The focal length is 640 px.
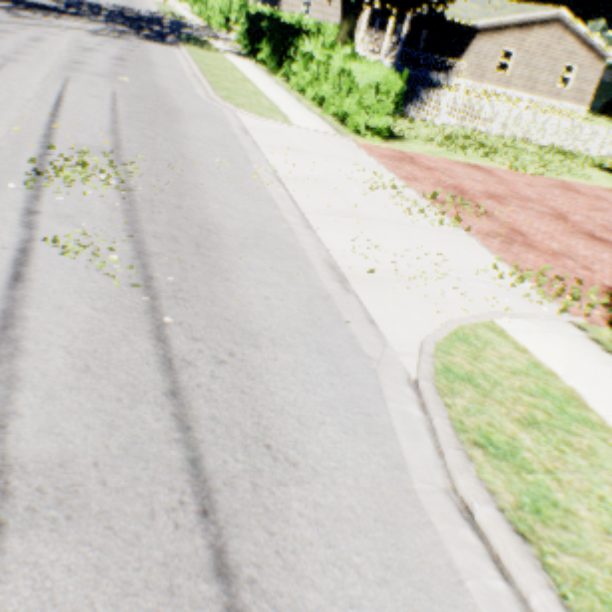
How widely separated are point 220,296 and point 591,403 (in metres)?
4.03

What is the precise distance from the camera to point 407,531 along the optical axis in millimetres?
4621

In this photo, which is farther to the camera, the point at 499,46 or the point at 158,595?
the point at 499,46

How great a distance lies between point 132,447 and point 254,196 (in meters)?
6.55

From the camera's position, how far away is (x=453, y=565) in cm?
445

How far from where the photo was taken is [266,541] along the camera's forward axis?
167 inches

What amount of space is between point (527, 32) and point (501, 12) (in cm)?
216

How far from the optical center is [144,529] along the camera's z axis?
4082mm

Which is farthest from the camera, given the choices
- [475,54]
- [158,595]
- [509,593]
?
[475,54]

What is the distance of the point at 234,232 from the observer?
8.83 m

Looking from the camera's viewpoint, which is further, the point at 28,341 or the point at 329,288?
the point at 329,288

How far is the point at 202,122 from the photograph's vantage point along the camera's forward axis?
1482cm

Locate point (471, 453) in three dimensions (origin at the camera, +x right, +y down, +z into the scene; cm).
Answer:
(136, 117, 541)

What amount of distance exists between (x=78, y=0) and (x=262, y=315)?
40730 millimetres

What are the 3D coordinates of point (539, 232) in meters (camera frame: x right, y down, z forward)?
(4.77, -1.59, 12.95)

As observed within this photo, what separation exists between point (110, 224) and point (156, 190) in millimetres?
1758

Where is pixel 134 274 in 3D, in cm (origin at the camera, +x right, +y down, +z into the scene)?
(-189, -40, 703)

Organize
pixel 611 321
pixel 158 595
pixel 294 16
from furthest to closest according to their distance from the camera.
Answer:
pixel 294 16, pixel 611 321, pixel 158 595

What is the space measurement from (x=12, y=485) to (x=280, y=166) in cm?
952

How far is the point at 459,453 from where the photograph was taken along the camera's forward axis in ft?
17.6

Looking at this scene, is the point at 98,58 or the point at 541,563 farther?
the point at 98,58

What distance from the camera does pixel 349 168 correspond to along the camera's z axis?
13949mm

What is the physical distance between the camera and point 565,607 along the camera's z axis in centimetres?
421
